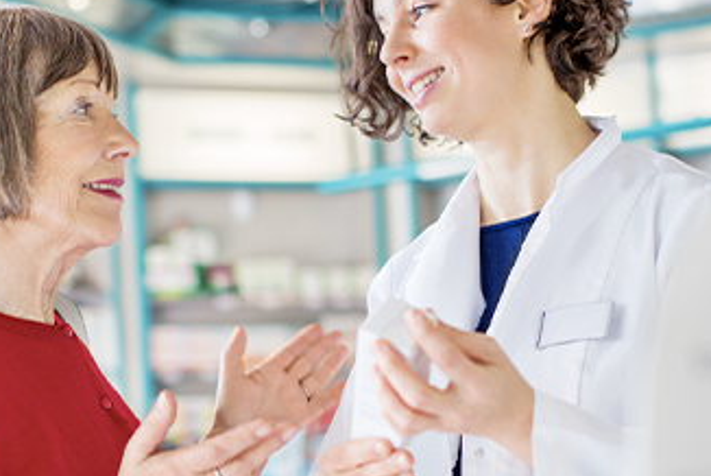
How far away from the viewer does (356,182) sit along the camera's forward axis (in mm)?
5657

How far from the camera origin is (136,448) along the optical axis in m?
1.23

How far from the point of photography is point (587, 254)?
1.43 meters

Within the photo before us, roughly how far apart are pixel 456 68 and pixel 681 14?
15.1 ft

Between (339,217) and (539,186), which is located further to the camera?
(339,217)

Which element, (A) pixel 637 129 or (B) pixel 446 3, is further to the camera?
(A) pixel 637 129

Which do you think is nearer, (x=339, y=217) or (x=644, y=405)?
(x=644, y=405)

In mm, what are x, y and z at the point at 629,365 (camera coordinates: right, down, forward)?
(338, 158, 1316)

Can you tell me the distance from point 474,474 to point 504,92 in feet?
1.86

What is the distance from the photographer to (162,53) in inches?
235

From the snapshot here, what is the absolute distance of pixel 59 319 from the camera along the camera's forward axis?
5.18 ft

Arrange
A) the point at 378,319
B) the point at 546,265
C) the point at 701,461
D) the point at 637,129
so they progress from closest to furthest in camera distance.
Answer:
the point at 701,461, the point at 378,319, the point at 546,265, the point at 637,129

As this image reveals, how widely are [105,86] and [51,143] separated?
137mm

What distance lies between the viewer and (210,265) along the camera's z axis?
5674 millimetres

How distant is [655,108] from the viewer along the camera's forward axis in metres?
5.72

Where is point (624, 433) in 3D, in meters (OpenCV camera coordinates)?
(0.30, 0.22, 1.19)

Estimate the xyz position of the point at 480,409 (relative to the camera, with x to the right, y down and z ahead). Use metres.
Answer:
(0.13, 0.17, 1.07)

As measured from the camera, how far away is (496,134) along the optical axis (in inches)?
62.9

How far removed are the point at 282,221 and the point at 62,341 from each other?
176 inches

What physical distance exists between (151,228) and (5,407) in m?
4.57

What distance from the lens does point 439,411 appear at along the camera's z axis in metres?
1.06

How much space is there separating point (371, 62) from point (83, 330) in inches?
27.1

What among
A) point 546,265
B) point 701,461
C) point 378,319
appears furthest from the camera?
point 546,265
